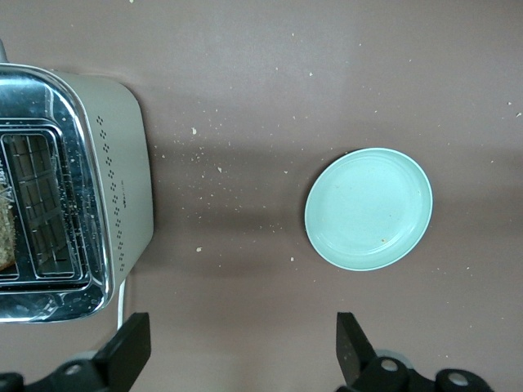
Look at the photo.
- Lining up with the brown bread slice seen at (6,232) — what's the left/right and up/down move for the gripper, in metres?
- left: 0.23 m, up: 0.02 m
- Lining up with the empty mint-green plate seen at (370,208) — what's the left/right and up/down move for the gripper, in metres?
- right: 0.18 m, up: 0.02 m
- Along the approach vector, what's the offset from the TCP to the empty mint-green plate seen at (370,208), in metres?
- 0.34 m
